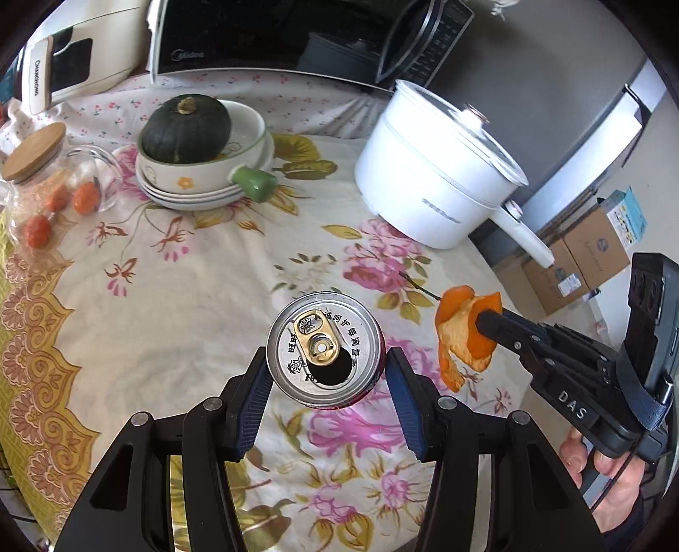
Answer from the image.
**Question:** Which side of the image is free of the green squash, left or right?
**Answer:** Right

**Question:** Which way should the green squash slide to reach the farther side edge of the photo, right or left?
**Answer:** Right

